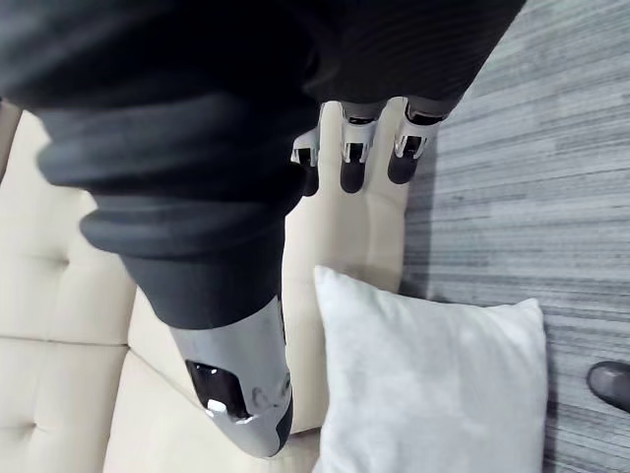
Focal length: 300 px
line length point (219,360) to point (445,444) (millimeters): 424
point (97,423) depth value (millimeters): 776
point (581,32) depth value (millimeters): 560
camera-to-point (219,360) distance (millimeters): 69
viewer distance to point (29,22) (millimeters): 34
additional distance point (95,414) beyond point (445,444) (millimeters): 405
